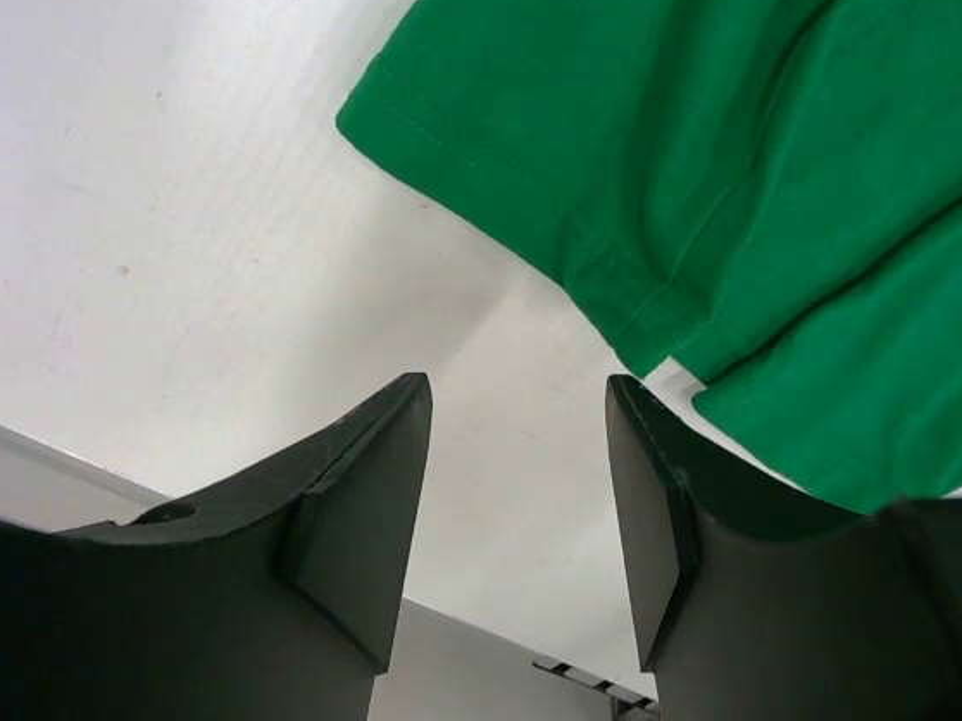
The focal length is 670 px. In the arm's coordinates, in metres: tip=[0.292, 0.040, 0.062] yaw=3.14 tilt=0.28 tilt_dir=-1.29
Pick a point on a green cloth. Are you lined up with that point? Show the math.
Green cloth: pixel (787, 126)
Where the gripper would land: (533, 271)
Gap right in the picture ~ 0.061 m
Gap up in the picture ~ 0.044 m
Picture right, in the arm's axes = (cos(yaw), sin(yaw)) = (cos(3.14), sin(3.14)) = (-1.000, 0.002)
Picture up, in the arm's axes = (-sin(yaw), cos(yaw)) = (-0.002, -1.000)
Move = gap right * picture right + gap up * picture up = 0.061 * (-1.000, 0.002) + 0.044 * (-0.002, -1.000) = (-0.061, -0.044) m
Target = tip + move = (0.292, 0.040) + (-0.061, -0.044) = (0.231, -0.004) m
Distance to move = sqrt((-0.061)**2 + (-0.044)**2) = 0.075 m
Lined up (within 0.02 m)? 0.075 >= 0.02, so no
